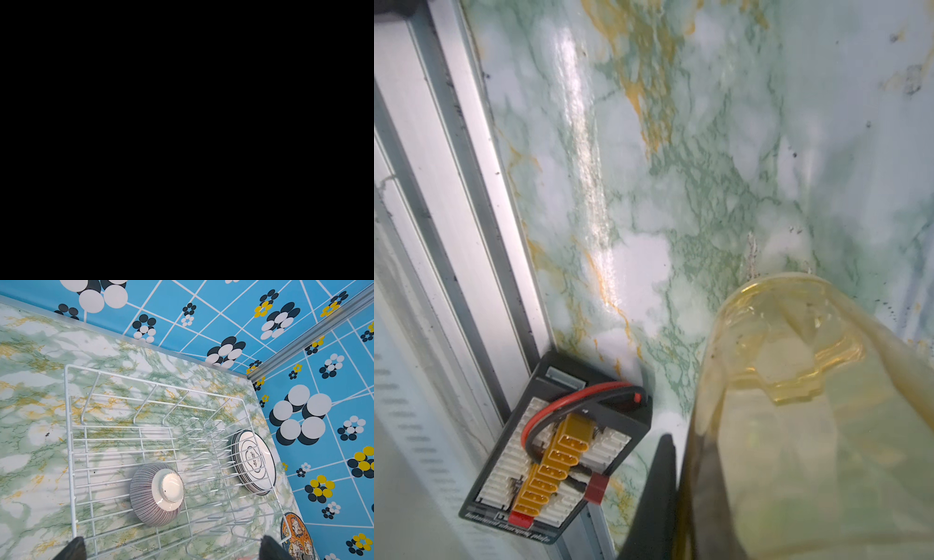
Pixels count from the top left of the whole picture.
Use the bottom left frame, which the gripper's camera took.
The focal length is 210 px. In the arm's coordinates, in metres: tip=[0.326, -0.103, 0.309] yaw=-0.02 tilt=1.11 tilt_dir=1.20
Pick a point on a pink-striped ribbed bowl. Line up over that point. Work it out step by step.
Pink-striped ribbed bowl: at (156, 493)
Spot straight below the gripper: (53, 557)
Error right in the image ≈ 0.125 m
Error up in the image ≈ 0.088 m
Image right, in the arm's axes = (cos(yaw), sin(yaw)) = (cos(-0.02), sin(-0.02)) = (1.000, -0.020)
Image up, in the arm's axes = (-sin(yaw), cos(yaw)) = (0.020, 1.000)
Move = error right × image right + error up × image up = 0.125 × (1.000, -0.020) + 0.088 × (0.020, 1.000) = (0.127, 0.085) m
Target = tip + move = (0.326, -0.103) + (0.127, 0.085) = (0.453, -0.018) m
Length of the move = √(0.127² + 0.085²) = 0.153 m
Lined up to begin with (within 0.02 m)? 0.153 ≥ 0.02, so no
